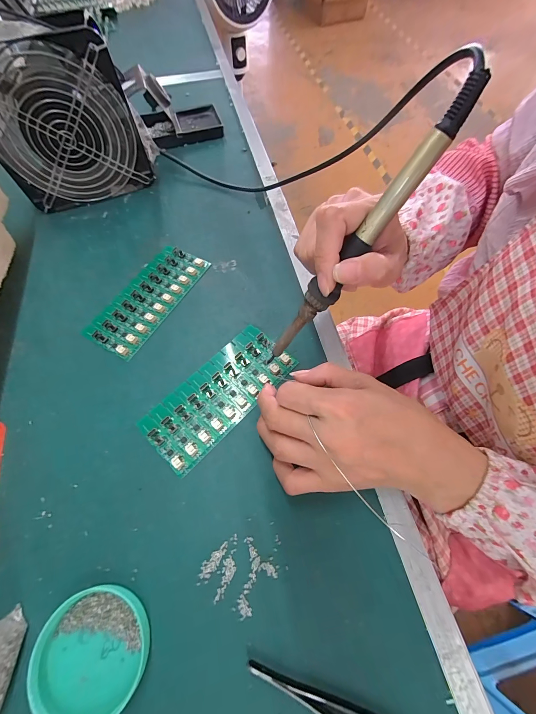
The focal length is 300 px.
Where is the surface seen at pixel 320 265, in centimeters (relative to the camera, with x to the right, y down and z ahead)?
(3.4, -5.9, 19.2)

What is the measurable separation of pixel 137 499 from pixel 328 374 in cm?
17.6

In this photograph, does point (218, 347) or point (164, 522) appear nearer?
point (164, 522)

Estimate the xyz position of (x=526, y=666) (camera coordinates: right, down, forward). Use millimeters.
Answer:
(494, 592, 567)

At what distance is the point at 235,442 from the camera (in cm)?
24.9

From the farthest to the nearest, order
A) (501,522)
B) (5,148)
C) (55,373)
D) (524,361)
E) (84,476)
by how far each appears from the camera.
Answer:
1. (5,148)
2. (55,373)
3. (84,476)
4. (524,361)
5. (501,522)

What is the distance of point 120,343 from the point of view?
29.0cm

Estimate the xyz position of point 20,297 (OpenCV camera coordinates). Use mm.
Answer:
(-263, -63, 316)

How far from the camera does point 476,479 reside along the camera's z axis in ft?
0.62

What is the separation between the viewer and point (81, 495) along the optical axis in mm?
231

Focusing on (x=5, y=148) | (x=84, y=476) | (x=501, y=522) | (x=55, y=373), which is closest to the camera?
(x=501, y=522)

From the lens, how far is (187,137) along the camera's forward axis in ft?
1.43

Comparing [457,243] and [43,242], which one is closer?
[457,243]

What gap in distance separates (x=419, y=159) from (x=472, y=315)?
0.512ft

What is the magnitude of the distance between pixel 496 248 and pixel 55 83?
0.43 metres

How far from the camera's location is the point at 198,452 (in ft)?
0.80

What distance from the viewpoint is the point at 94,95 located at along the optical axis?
0.30 metres

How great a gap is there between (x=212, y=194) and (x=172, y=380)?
0.27 m

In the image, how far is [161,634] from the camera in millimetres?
190

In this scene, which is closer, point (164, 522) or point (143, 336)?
point (164, 522)

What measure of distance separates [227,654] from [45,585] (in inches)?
5.22

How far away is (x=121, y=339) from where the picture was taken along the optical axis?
29.3 centimetres

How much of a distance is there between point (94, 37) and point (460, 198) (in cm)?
36.6
